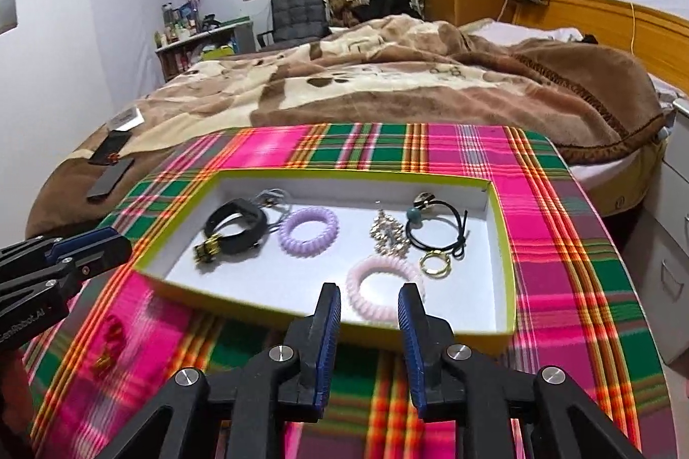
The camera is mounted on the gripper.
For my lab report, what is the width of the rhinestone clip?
around 3.5 cm
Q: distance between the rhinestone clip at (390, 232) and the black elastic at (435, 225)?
around 4.1 cm
